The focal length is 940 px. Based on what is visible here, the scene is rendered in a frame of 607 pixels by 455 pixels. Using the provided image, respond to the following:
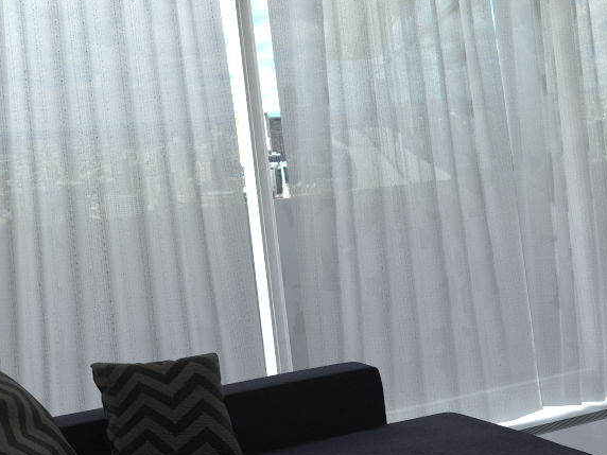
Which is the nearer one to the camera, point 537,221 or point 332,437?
point 332,437

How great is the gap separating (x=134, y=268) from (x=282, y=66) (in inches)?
40.3

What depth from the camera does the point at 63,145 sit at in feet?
11.4

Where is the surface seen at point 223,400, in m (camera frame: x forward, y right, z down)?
(3.01, -0.26, 0.55)

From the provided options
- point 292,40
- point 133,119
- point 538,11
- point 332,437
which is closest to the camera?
point 332,437

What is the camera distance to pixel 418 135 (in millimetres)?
4083

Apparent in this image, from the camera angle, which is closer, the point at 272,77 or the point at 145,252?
the point at 145,252

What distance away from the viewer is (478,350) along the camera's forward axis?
165 inches

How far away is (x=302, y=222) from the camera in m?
3.86

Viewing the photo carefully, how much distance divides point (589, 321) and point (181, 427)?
2.35 metres

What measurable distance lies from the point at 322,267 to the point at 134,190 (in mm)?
854

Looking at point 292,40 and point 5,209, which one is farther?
point 292,40

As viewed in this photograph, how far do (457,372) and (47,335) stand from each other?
1763 millimetres

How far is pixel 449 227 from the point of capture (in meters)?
4.18

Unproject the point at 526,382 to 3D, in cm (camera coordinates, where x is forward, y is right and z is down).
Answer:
(431, 100, 69)

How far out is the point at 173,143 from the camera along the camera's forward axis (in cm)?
372

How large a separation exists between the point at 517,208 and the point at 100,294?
1921mm

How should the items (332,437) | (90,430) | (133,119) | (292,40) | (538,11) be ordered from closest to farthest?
1. (90,430)
2. (332,437)
3. (133,119)
4. (292,40)
5. (538,11)

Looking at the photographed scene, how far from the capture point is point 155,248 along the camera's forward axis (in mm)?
3683

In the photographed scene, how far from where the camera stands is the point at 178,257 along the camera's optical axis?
3.68m

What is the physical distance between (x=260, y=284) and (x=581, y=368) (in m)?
1.62

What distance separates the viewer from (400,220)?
405 centimetres

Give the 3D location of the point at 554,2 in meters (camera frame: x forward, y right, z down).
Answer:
(4.46, 1.19, -1.07)
